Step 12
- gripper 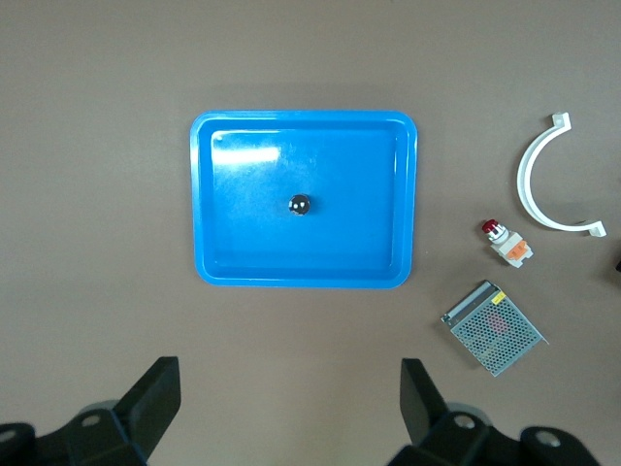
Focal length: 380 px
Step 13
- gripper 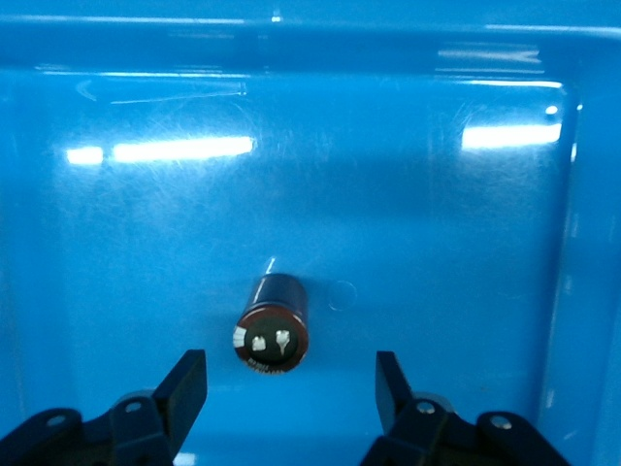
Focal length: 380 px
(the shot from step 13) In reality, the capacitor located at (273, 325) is 1.0 inches wide.
